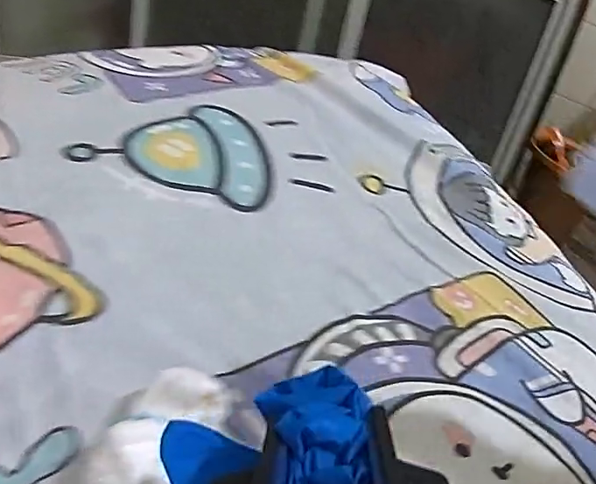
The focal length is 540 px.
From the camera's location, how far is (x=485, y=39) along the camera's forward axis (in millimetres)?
1190

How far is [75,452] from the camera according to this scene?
22.6cm

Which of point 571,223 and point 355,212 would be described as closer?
point 355,212

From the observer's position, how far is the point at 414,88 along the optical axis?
1317 mm

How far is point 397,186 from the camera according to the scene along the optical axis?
18.20 inches

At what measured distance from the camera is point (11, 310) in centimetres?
28.1

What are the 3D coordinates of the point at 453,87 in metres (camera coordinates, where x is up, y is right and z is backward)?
(0.397, 0.389, -1.286)

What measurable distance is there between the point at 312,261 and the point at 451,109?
1.089m

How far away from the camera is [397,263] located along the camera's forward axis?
1.253 ft

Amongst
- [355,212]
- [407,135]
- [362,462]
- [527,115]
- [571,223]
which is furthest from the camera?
[571,223]

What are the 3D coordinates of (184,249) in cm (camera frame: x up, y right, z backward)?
(-0.5, -7.5, -35.0)

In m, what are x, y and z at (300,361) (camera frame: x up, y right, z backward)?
(-0.067, 0.001, -0.297)

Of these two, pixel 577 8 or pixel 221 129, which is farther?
pixel 577 8

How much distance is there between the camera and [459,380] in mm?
309

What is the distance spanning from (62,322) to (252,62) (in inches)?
16.81

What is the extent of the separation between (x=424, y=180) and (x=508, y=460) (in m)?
0.279

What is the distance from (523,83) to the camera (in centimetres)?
121.9

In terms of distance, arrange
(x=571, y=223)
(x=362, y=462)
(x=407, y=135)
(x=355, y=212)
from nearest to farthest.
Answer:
(x=362, y=462), (x=355, y=212), (x=407, y=135), (x=571, y=223)

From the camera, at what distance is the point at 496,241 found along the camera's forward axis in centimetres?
42.5

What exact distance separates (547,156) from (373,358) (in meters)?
1.262

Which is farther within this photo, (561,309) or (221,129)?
(221,129)

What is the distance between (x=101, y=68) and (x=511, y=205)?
0.452 m

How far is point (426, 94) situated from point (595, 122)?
0.755 meters
